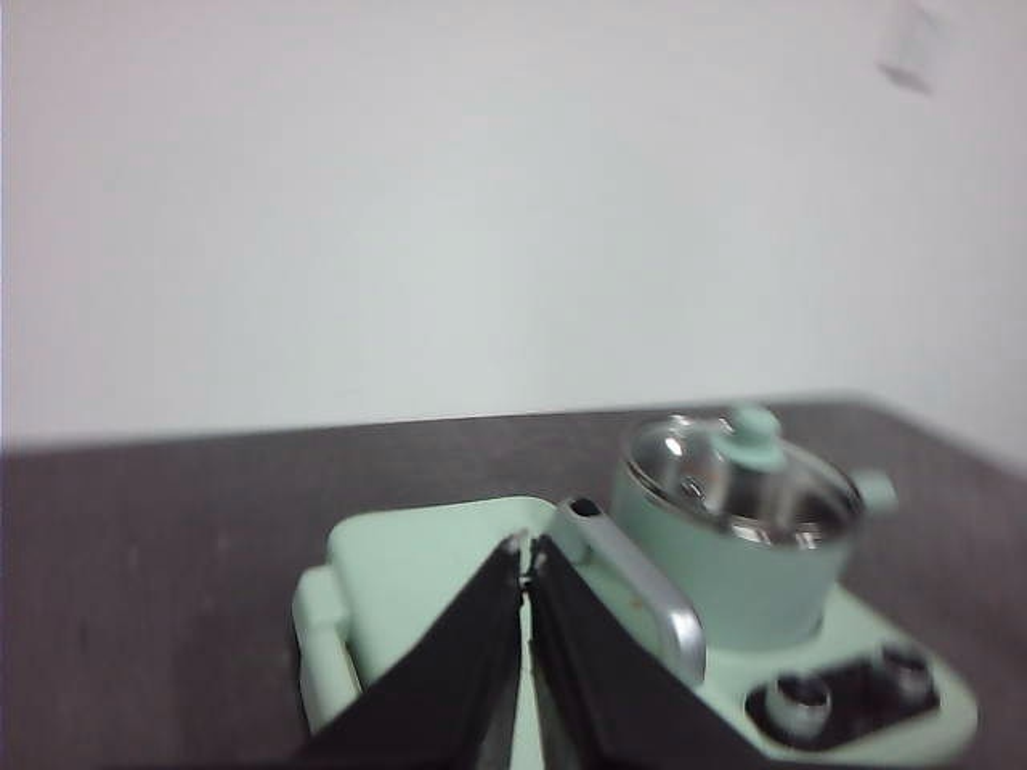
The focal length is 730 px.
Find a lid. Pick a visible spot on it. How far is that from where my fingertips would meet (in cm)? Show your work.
Where the fingertips would meet: at (531, 560), depth: about 12.3 cm
Lid: at (729, 474), depth: about 47.6 cm
Ahead = object depth - fingertip depth = 47.6 - 12.3 = 35.3 cm
Right of the fingertips: about 13.2 cm
Down from the fingertips: about 2.8 cm
Distance = sqrt(ahead^2 + right^2 + down^2) = sqrt(35.3^2 + 13.2^2 + 2.8^2) = 37.8 cm
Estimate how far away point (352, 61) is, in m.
0.668
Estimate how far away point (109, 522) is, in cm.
57.5
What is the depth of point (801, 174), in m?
0.943
